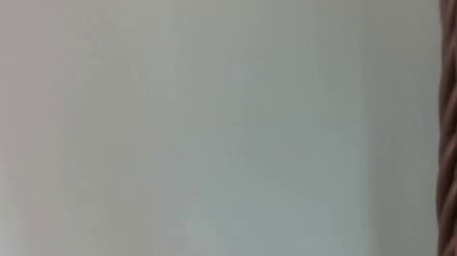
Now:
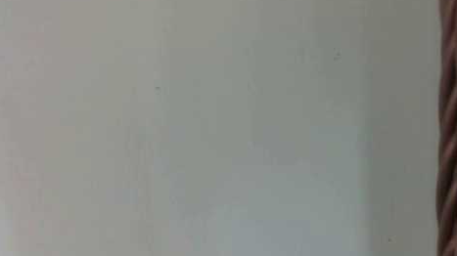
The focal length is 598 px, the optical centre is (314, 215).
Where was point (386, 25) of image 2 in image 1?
[381, 82]
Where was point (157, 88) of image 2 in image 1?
[166, 143]
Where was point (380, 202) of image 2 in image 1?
[374, 246]
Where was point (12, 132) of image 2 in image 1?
[32, 185]
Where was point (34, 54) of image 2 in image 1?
[55, 114]
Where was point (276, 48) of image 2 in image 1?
[278, 104]
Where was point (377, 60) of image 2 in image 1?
[373, 113]
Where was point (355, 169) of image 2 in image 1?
[351, 215]
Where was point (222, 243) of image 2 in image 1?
out of view
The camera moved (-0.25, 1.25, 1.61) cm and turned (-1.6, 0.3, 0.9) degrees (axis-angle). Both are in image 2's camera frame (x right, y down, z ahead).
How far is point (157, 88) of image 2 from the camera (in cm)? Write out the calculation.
Match in image 1: (166, 143)
Lens distortion: small
With the camera's turn undone = (166, 143) rotated by (1.6, -0.3, -0.9) degrees = (161, 128)
Parallax in y = 128 - 88 = 40 px
Pixels from centre = 128 - 215 = -87 px
Depth = (focal length × move down - pixels from centre × move ahead) / parallax = (598 × 1.25 - (-87) × 1.61) / 40 = (747.5 - (-140.07)) / 40 = 887.57 / 40 = 22.2 cm
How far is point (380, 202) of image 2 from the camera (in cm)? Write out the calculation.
Match in image 1: (374, 246)
Lens distortion: small
With the camera's turn undone = (374, 246) rotated by (1.6, -0.3, -0.9) degrees = (371, 228)
Parallax in y = 228 - 202 = 26 px
Pixels from centre = 228 - 215 = 13 px
Depth = (focal length × move down - pixels from centre × move ahead) / parallax = (598 × 1.25 - 13 × 1.61) / 26 = (747.5 - 20.93) / 26 = 726.57 / 26 = 27.9 cm
